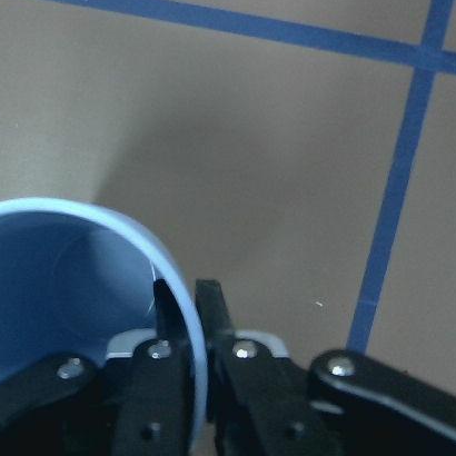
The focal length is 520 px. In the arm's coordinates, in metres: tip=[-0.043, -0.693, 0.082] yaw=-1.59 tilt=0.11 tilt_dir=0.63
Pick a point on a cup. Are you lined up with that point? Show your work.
Cup: at (25, 280)
Spot straight below the gripper: (189, 313)
Gap right in the image ≈ -0.069 m
Gap up in the image ≈ -0.006 m (measured parallel to the ground, though from here the point appears above the landing spot)
Image right, in the arm's axes = (cos(yaw), sin(yaw)) = (cos(-1.59), sin(-1.59)) = (-0.019, -1.000)
Image up, in the arm's axes = (-sin(yaw), cos(yaw)) = (1.000, -0.019)
Move = gap right * image right + gap up * image up = -0.069 * (-0.019, -1.000) + (-0.006) * (1.000, -0.019) = (-0.005, 0.069) m
Goal = tip + move = (-0.043, -0.693) + (-0.005, 0.069) = (-0.048, -0.624) m
Length of the move = sqrt((-0.005)^2 + 0.069^2) = 0.069 m
Lined up (within 0.02 m)? 0.069 >= 0.02, so no
